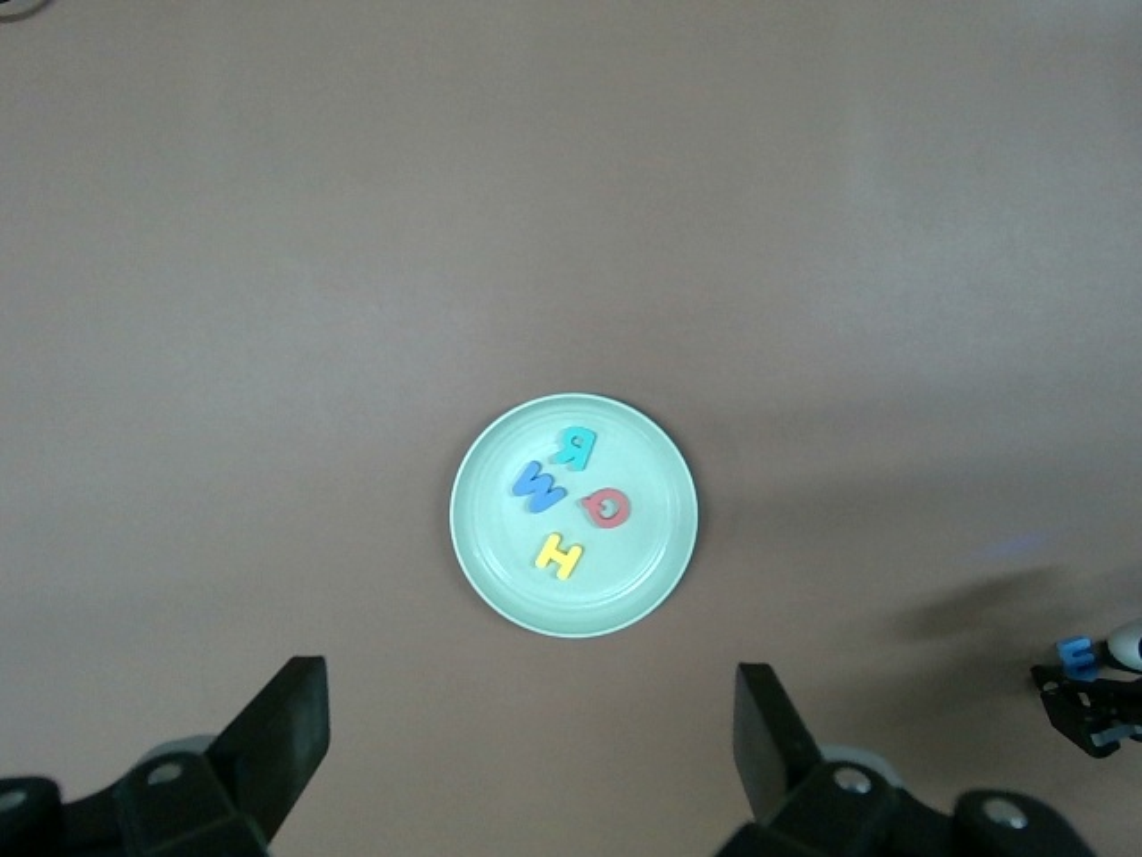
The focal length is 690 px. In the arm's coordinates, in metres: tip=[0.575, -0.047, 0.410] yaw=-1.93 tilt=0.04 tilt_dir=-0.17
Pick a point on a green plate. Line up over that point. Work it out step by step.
Green plate: pixel (521, 491)
Spot straight below the gripper: (568, 485)
Offset right in the picture ≈ -0.039 m
Offset up in the picture ≈ -0.004 m
Picture right, in the arm's axes = (cos(yaw), sin(yaw)) = (cos(-1.93), sin(-1.93)) = (-0.352, -0.936)
Picture up, in the arm's axes = (-sin(yaw), cos(yaw)) = (0.936, -0.352)
Move = offset right * picture right + offset up * picture up = -0.039 * (-0.352, -0.936) + (-0.004) * (0.936, -0.352) = (0.010, 0.038) m
Target = tip + move = (0.575, -0.047) + (0.010, 0.038) = (0.585, -0.009) m
Distance to move = sqrt(0.010^2 + 0.038^2) = 0.039 m
Lined up already (within 0.02 m)? 0.039 >= 0.02, so no
